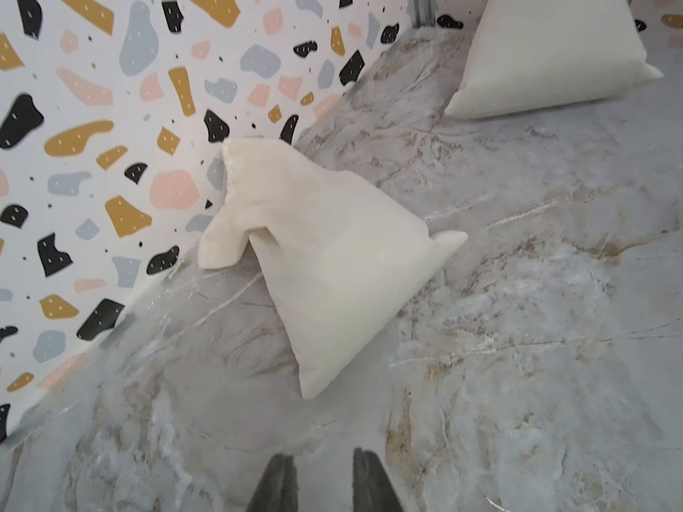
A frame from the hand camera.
- Are you pointing at the limp cream cloth bag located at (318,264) closely enough that the miss is under 0.9 inches? (Y/N)
= N
- How do I reposition the tool tip sideways and up or down so it's aimed at the duller beige stuffed sack (inches)? Digits only. Use signs: + is left and up.
= -9, 5
- Guess how far the limp cream cloth bag is from the lens. Answer in inches. Digits only.
= 11
- Distance the end effector must still advance to come level with the duller beige stuffed sack (inches)? Digits only.
= 14
